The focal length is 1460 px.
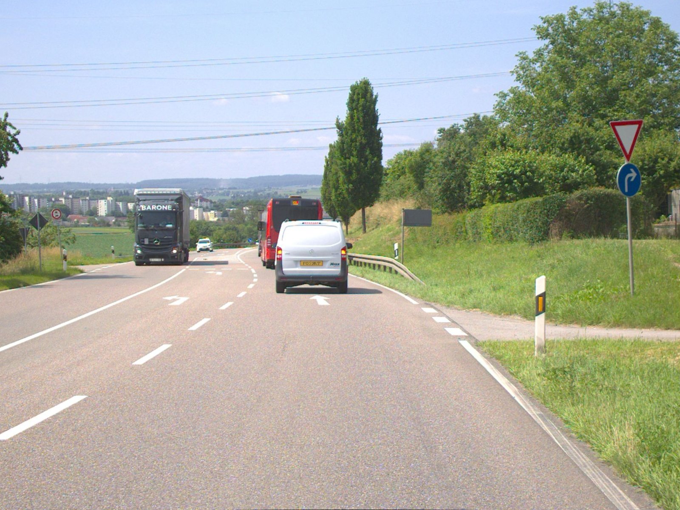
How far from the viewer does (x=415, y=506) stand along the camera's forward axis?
26.9ft

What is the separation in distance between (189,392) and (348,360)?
402cm

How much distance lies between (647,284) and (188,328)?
8.30m

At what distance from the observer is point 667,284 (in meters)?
26.1

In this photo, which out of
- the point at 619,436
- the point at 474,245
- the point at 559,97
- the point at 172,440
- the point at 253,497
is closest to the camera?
the point at 253,497

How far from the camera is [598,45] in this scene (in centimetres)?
7416

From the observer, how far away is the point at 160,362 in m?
17.5

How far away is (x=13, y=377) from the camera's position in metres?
15.5

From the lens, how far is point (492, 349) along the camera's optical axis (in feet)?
64.4

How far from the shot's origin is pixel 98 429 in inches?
444

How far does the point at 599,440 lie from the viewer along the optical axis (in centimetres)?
1031

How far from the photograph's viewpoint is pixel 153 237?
76.5 metres

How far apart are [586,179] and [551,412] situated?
4616cm

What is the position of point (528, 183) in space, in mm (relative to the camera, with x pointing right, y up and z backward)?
(7208, 2708, -55538)

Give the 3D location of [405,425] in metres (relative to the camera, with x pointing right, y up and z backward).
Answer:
(0.53, -1.37, -11.80)

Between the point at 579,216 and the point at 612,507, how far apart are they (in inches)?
1571

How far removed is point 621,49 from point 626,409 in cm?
6381

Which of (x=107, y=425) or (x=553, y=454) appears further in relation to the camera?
(x=107, y=425)

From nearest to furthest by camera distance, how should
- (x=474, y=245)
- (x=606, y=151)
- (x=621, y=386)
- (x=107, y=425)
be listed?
(x=107, y=425) → (x=621, y=386) → (x=474, y=245) → (x=606, y=151)

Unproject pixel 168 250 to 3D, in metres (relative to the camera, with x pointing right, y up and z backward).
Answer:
(-9.04, 0.21, -76.64)

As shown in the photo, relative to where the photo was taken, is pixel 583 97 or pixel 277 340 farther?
pixel 583 97

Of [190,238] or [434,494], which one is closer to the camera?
[434,494]

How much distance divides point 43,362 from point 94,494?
909 centimetres
